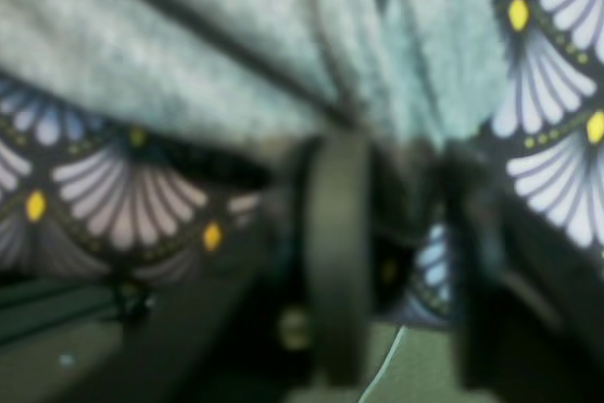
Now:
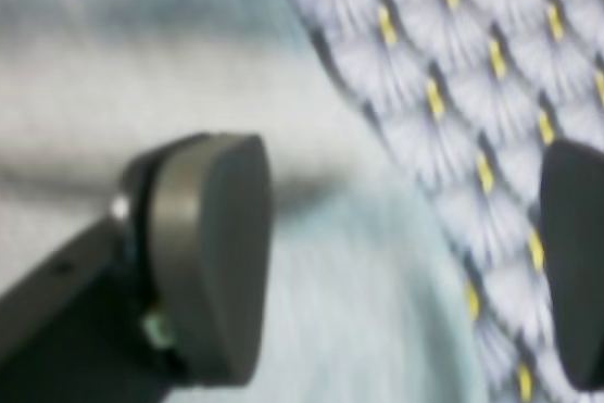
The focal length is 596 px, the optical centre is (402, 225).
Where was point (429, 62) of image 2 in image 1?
out of view
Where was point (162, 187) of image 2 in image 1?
moved
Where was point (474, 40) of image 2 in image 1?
out of view
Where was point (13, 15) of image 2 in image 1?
out of view
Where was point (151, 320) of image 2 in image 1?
on the gripper
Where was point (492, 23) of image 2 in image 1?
out of view
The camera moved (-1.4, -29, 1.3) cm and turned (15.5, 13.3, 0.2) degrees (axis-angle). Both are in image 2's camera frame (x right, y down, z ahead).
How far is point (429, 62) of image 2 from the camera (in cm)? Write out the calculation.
Same point in image 1: out of view, so can't triangulate
Depth by eye ≈ 20.0 cm
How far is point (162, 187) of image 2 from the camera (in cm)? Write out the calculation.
Same point in image 1: it moved, so can't triangulate
Depth by eye ≈ 8.2 cm
